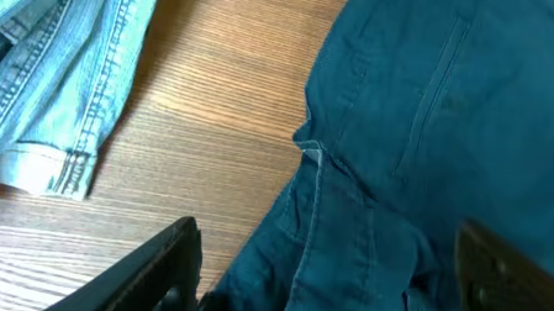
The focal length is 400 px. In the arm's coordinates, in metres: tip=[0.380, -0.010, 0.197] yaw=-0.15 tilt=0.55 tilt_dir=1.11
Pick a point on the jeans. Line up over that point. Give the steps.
Jeans: at (507, 112)
Spot straight below the gripper: (278, 157)
Offset right in the picture ≈ 0.187 m
Offset up in the picture ≈ 0.035 m
Picture right, in the arm's axes = (cos(yaw), sin(yaw)) = (cos(-0.15), sin(-0.15)) = (0.989, -0.149)
Picture up, in the arm's axes = (-sin(yaw), cos(yaw)) = (0.149, 0.989)
Move = offset right × picture right + offset up × picture up = 0.187 × (0.989, -0.149) + 0.035 × (0.149, 0.989) = (0.190, 0.007) m
New position = tip + move = (0.380, -0.010) + (0.190, 0.007) = (0.570, -0.003) m
Distance to move = √(0.190² + 0.007²) = 0.190 m
Already lined up (within 0.02 m)? 0.190 ≥ 0.02, so no
